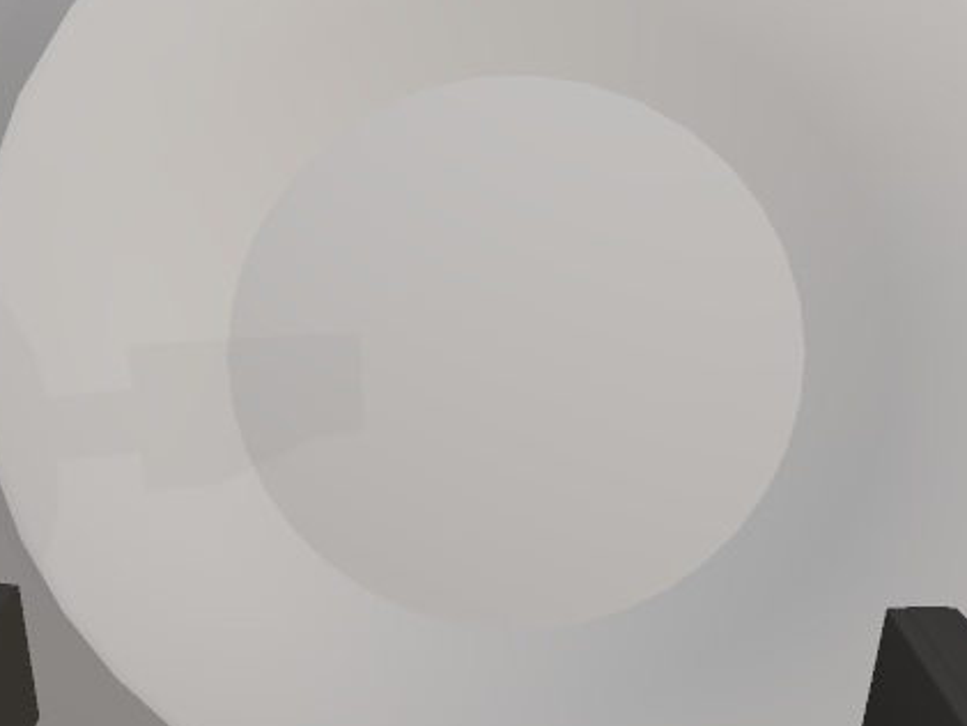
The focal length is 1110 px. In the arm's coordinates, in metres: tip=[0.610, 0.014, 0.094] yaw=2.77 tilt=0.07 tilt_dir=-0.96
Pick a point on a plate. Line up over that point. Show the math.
Plate: at (527, 348)
Where the gripper would land: (489, 359)
Offset right in the picture ≈ 0.007 m
Offset up in the picture ≈ 0.003 m
Picture right, in the arm's axes = (cos(yaw), sin(yaw)) = (cos(2.77), sin(2.77)) = (-0.932, 0.363)
Picture up, in the arm's axes = (-sin(yaw), cos(yaw)) = (-0.363, -0.932)
Move = offset right · picture right + offset up · picture up = 0.007 · (-0.932, 0.363) + 0.003 · (-0.363, -0.932) = (-0.008, 0.000) m
Goal = tip + move = (0.610, 0.014) + (-0.008, 0.000) = (0.602, 0.014) m
Distance to move = √((-0.008)² + 0.000²) = 0.008 m
Already lined up (within 0.02 m)? 0.008 < 0.02, so yes
